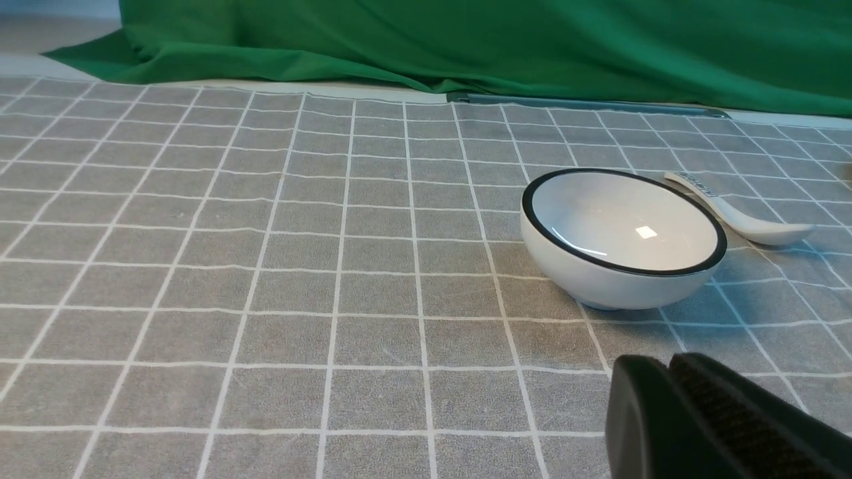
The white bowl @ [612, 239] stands 52 mm high.
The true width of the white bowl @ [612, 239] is 111 mm.
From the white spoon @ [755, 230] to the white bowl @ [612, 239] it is 127 mm.
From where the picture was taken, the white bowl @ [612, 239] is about 372 mm away.
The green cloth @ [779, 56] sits 625 mm from the camera.
